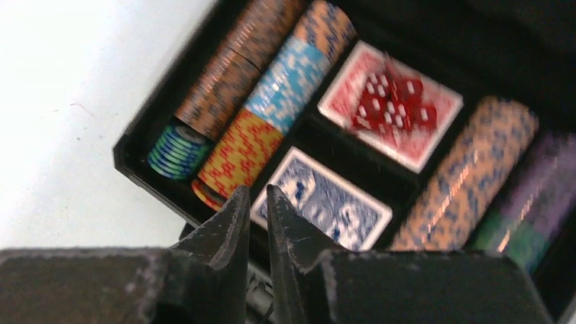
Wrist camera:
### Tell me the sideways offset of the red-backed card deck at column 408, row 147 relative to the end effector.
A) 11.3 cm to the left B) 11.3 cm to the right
B

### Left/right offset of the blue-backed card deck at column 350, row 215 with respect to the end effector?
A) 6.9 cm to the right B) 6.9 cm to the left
A

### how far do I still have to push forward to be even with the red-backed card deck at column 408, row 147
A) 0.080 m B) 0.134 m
A

